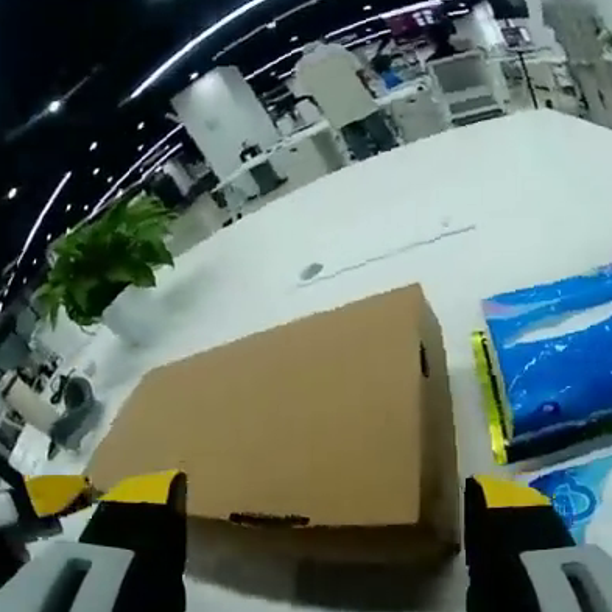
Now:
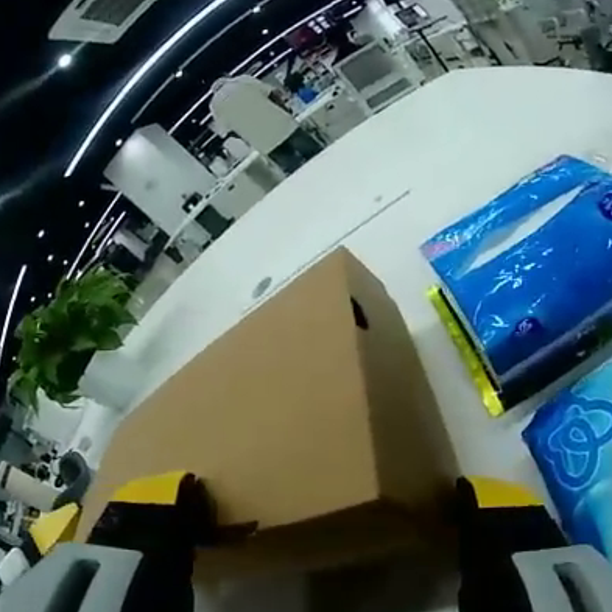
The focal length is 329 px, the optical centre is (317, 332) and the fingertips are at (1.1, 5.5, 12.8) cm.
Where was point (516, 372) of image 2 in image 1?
[528, 436]
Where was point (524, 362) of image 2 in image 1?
[537, 430]
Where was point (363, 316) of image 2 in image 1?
[426, 363]
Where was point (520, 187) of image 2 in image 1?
[580, 280]
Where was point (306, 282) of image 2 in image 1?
[374, 308]
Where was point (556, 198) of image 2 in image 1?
[608, 302]
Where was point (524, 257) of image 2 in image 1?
[565, 348]
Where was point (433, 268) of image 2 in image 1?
[487, 325]
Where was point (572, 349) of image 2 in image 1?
[578, 429]
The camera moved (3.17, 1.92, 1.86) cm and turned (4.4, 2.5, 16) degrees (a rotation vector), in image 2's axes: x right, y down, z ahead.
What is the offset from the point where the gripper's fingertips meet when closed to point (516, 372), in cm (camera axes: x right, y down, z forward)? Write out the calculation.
Same point in image 1: (528, 436)
Lens distortion: too large to triangulate
Depth ≈ 14.3 cm
Right of the camera ≈ 10.0 cm
Down from the camera ≈ 2.0 cm
Offset = (right, down, depth) - fingertips = (10.0, 2.0, 14.3) - (1.1, 5.5, 12.8) = (8.9, -3.5, 1.5) cm
Is that point where the fingertips would close? no
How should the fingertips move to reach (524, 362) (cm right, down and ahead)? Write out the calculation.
Same point in image 1: (537, 430)
Lens distortion: too large to triangulate
Depth ≈ 13.6 cm
Right of the camera ≈ 10.0 cm
Down from the camera ≈ 1.4 cm
Offset = (right, down, depth) - fingertips = (10.0, 1.4, 13.6) - (1.1, 5.5, 12.8) = (8.9, -4.1, 0.8) cm
Is that point where the fingertips would close? no
